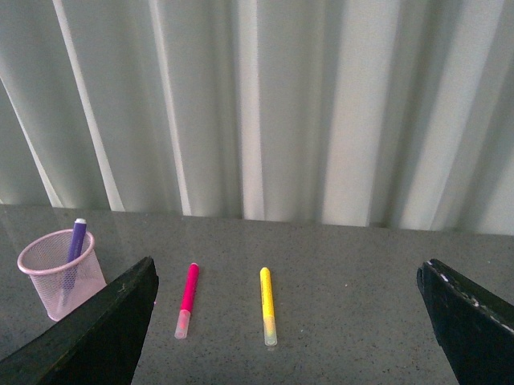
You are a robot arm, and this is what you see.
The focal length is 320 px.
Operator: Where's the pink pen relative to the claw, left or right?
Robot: Left.
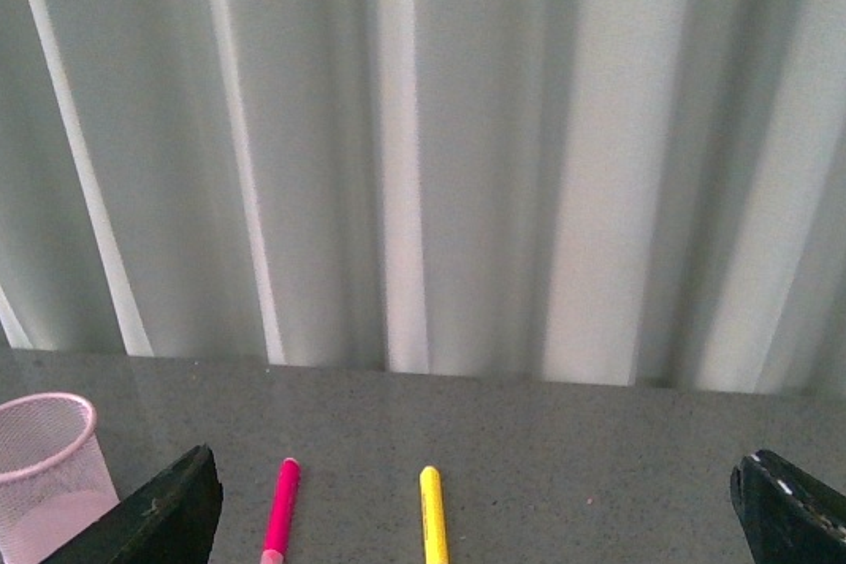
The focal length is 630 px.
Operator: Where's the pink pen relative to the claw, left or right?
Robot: Left.
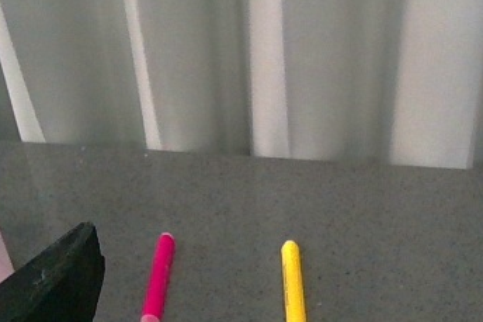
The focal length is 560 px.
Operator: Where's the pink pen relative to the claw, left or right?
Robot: Left.
